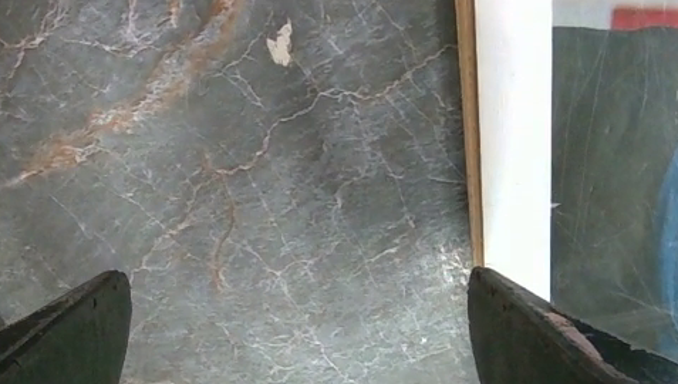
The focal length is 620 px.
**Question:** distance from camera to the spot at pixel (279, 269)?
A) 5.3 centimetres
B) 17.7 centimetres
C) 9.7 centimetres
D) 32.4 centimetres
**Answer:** B

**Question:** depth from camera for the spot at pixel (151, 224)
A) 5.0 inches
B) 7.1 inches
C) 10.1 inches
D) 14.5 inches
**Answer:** B

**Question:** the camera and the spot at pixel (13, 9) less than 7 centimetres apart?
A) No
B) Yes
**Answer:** A

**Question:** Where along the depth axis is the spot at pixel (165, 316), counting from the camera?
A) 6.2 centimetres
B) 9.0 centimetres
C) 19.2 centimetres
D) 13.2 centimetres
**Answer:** C

